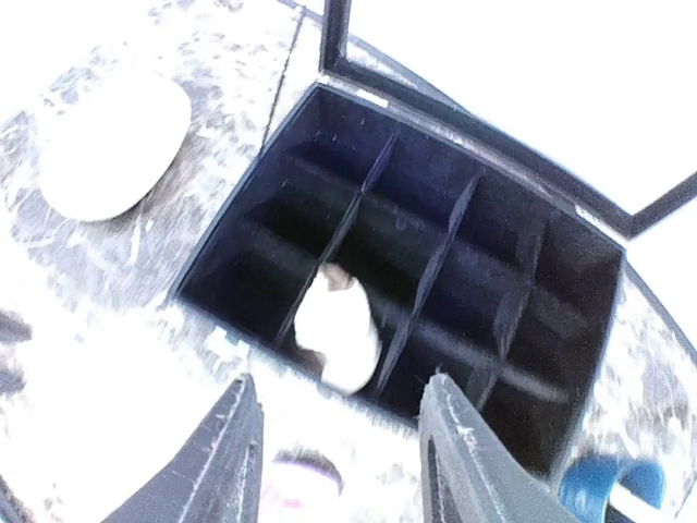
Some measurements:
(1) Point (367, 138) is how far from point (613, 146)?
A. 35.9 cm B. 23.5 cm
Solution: B
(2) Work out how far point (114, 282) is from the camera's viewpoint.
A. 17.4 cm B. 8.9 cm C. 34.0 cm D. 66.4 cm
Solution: C
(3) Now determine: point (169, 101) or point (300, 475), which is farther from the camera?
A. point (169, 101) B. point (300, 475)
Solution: A
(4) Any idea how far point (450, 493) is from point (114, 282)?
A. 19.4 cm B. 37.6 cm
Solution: B
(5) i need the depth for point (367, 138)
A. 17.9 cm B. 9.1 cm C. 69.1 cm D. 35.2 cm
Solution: D
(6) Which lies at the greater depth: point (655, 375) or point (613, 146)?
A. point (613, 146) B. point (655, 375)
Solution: B
